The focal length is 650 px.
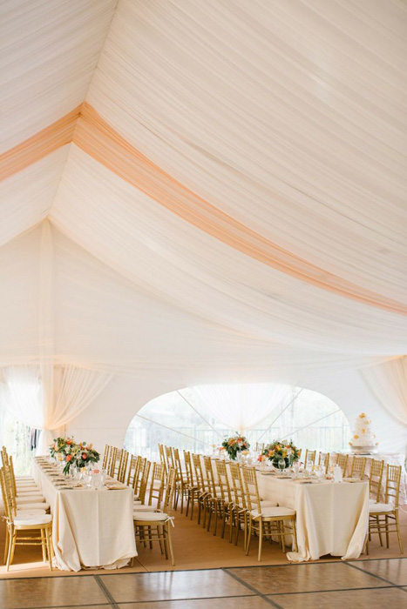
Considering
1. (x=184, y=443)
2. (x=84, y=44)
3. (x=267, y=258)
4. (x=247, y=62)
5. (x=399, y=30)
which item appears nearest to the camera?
(x=399, y=30)

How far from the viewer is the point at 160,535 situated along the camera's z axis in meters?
7.21

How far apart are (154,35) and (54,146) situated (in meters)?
2.42

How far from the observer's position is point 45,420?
11.7 metres

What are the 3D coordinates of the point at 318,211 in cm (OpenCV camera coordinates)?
(92, -74, 516)

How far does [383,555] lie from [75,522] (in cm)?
323

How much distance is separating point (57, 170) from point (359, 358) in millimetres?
7405

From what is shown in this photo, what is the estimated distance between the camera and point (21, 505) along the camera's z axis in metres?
7.46

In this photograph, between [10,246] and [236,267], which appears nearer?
[236,267]

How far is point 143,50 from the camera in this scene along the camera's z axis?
4.81 meters

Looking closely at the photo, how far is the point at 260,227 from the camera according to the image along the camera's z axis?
6047mm

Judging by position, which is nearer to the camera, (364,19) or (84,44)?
(364,19)

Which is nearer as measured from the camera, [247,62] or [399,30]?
[399,30]

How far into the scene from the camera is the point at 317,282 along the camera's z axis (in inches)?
275

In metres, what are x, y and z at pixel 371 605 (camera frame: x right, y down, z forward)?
(1.29, 2.31, 4.96)

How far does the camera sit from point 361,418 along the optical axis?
452 inches

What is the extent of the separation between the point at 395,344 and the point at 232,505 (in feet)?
12.2

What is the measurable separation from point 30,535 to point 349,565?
3.59 meters

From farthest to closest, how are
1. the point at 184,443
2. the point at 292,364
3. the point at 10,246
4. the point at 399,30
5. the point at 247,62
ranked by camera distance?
the point at 184,443
the point at 292,364
the point at 10,246
the point at 247,62
the point at 399,30

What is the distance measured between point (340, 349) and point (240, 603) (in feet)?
21.2

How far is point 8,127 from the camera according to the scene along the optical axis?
16.2ft

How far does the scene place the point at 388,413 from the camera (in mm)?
14258

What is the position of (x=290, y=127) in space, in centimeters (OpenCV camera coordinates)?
(59, -120, 438)
